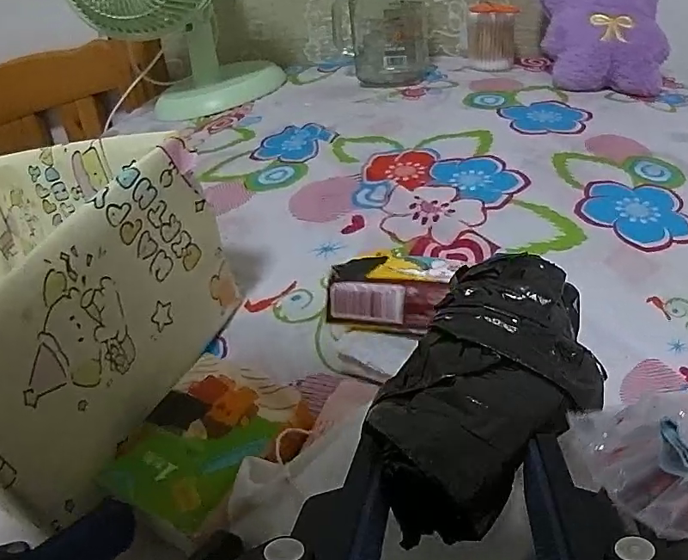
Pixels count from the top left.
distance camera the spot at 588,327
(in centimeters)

Close to 22.2 cm.

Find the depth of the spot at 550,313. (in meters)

I'd say 0.138 m.

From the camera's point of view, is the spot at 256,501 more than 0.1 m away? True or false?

True.

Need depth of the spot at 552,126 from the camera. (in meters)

Estimated at 0.413 m.

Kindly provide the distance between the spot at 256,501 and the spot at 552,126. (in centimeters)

Looks like 38.4 cm.

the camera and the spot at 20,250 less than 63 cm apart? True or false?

True.

